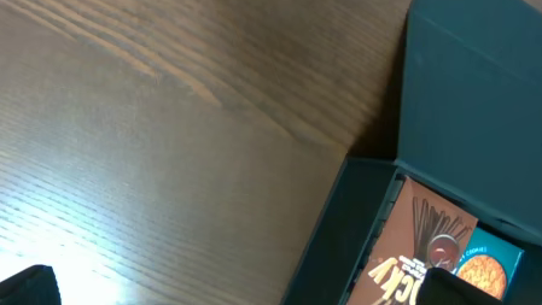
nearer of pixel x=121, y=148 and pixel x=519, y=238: Pixel x=121, y=148.
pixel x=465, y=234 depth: 13.3 inches.
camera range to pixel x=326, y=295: 12.9 inches.
